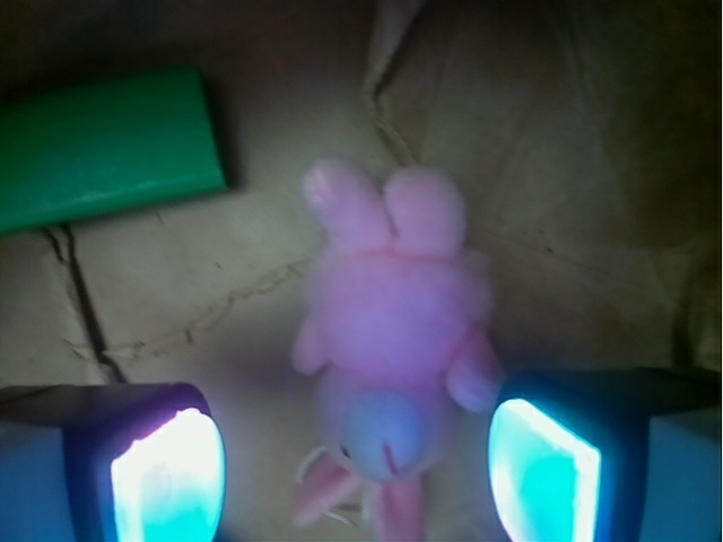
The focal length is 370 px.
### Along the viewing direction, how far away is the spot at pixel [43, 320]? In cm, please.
It's roughly 10 centimetres from the lens.

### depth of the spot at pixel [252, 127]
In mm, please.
Roughly 100 millimetres.

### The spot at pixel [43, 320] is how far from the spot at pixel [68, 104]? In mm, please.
roughly 62 millimetres

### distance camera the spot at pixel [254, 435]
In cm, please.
Depth: 11 centimetres.

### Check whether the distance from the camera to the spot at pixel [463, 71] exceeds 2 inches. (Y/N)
Y

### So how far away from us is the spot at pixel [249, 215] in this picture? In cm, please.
Looks like 10 centimetres.

